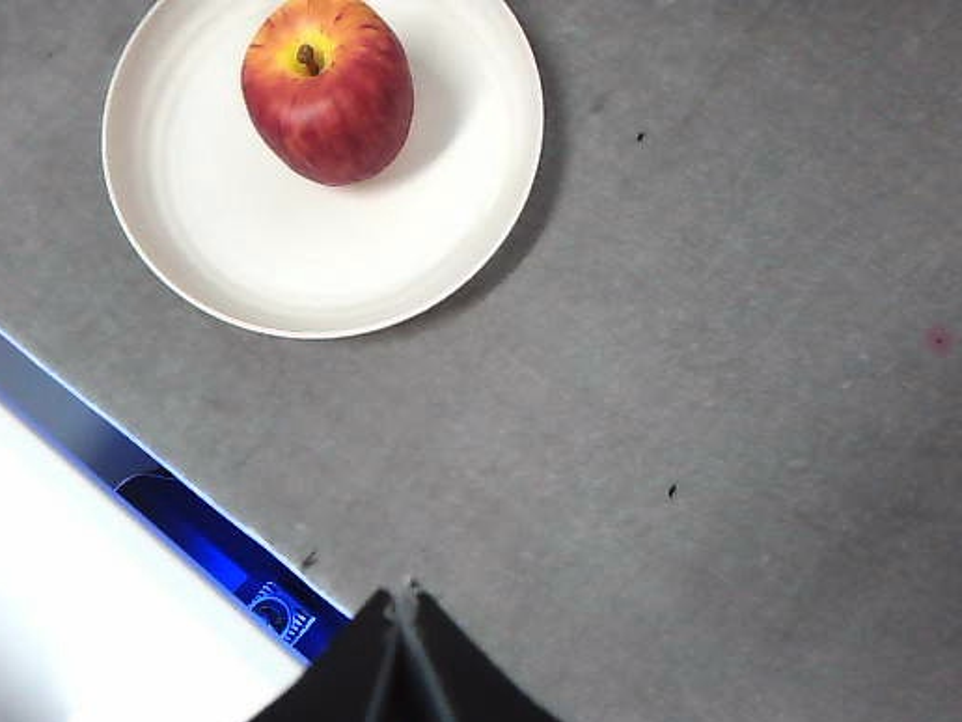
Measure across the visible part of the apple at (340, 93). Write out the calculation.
True span ~ 7.1 cm
Edge pixels: (243, 93), (412, 93)
Span in the image = 412 - 243 = 169 px
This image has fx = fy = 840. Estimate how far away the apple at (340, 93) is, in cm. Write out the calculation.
Distance from the camera = focal length * true span / span in the image = 840 * 7.1 / 169 = 35.3 cm
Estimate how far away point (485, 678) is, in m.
0.099
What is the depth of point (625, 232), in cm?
38.7
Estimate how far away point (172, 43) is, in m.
0.404
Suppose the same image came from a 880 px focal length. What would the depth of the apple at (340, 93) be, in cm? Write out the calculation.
Distance from the camera = focal length * true span / span in the image = 880 * 7.1 / 169 = 37.0 cm
